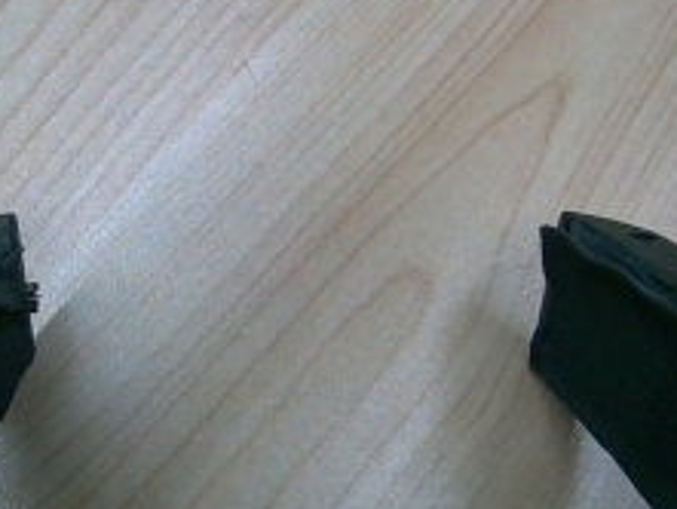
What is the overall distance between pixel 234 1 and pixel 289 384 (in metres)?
0.08

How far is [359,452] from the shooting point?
95 mm

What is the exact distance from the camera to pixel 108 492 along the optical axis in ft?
0.29

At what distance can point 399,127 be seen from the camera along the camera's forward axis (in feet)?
0.40

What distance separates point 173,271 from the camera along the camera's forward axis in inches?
4.05

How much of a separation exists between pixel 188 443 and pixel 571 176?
0.08m

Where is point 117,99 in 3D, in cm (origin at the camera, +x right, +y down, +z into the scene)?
(-4.0, -2.8, 11.6)

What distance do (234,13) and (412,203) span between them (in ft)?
0.17

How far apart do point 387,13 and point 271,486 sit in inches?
3.59

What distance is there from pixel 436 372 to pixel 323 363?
0.055 feet

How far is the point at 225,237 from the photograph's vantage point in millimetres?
107

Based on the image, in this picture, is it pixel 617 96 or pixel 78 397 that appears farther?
pixel 617 96

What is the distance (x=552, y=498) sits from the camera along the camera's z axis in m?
0.10

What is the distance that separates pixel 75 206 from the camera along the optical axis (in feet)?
0.34

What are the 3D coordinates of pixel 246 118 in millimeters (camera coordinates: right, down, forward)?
(-17, -24, 118)

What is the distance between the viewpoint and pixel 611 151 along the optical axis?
12.5 centimetres

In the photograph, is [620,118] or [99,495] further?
[620,118]

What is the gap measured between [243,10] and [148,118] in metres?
0.03

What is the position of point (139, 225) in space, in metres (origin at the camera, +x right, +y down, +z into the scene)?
(-0.033, -0.005, 0.105)

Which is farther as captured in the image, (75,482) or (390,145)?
(390,145)

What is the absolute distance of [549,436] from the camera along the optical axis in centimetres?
10.0
